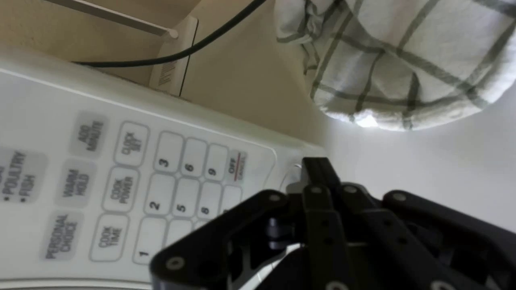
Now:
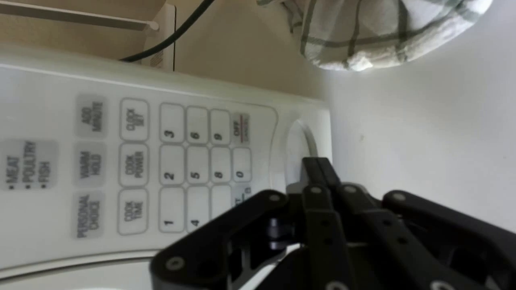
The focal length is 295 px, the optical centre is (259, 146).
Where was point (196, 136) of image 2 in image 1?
[191, 168]
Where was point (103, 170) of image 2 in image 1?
[89, 191]
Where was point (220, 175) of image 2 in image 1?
[206, 211]
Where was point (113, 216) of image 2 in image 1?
[88, 240]
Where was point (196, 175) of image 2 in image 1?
[182, 208]
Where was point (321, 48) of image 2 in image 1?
[331, 97]
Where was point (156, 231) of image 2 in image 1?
[129, 261]
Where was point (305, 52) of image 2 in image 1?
[314, 97]
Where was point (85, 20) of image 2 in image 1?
[107, 17]
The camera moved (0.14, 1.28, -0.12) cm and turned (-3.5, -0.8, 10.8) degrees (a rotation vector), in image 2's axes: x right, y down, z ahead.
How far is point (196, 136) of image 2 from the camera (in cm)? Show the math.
In image 1: (191, 168)
Lens distortion: small
Corrected for the turn = (191, 168) rotated by (3.5, 0.8, -10.8) degrees = (199, 162)
Parallax in y = 162 - 136 = 26 px
Pixels from centre = 162 - 146 = 16 px
Depth = (focal length × move down - pixels from centre × move ahead) / parallax = (295 × 1.28 - 16 × (-0.12)) / 26 = (377.6 - (-1.92)) / 26 = 379.52 / 26 = 14.6 cm
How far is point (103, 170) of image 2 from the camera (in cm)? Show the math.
In image 1: (89, 191)
Lens distortion: small
Corrected for the turn = (89, 191) rotated by (3.5, 0.8, -10.8) degrees = (106, 203)
Parallax in y = 203 - 170 = 33 px
Pixels from centre = 203 - 146 = 57 px
Depth = (focal length × move down - pixels from centre × move ahead) / parallax = (295 × 1.28 - 57 × (-0.12)) / 33 = (377.6 - (-6.84)) / 33 = 384.44 / 33 = 11.6 cm
